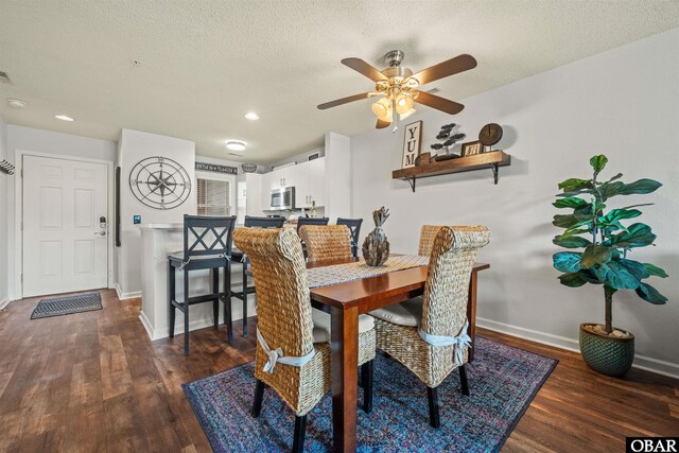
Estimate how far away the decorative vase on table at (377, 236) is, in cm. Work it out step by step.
Opposite edges: (376, 209), (376, 266)
Actual size ≈ 37.9 cm
Apparent size = 266 - 209 = 57 px
Focal length ≈ 280 px
Depth = focal length * actual size / apparent size = 280 * 37.9 / 57 = 186.2 cm
